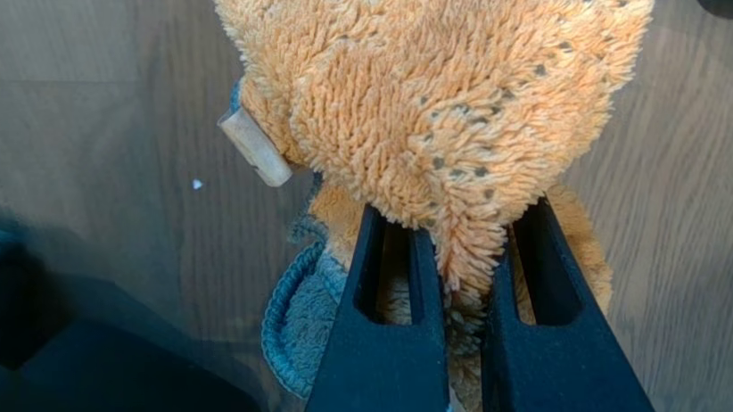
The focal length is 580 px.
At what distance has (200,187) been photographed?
1.532 ft

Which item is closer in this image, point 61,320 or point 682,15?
point 682,15

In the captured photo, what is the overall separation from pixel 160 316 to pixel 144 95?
20.2 cm

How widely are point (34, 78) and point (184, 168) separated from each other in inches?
4.96

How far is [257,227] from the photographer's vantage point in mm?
479

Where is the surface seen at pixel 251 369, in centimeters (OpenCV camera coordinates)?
(-10.5, 15.0, 54.7)

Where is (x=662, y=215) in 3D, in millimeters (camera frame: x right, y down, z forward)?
(227, 7, 425)

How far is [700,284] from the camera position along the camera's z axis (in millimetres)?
449

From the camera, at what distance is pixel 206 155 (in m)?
0.455

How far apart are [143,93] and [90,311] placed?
21.7 cm

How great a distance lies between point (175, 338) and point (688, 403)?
464 millimetres

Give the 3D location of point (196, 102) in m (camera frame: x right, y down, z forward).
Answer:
(-0.127, -0.078, 0.435)

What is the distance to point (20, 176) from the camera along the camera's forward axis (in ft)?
1.565

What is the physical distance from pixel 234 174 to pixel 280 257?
81 mm

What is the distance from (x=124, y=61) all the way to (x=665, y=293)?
45.8cm

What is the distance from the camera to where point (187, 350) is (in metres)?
0.542

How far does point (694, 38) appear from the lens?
1.196 feet

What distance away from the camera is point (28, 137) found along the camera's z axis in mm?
461

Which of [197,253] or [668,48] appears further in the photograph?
[197,253]

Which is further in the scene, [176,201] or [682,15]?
[176,201]

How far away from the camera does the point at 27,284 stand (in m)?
0.517
